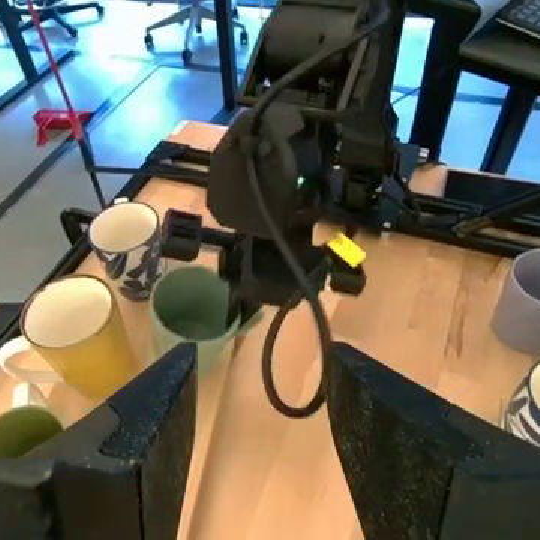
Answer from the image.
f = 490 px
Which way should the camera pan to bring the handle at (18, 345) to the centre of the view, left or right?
left
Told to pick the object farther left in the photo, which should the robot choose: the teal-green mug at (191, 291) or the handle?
the handle
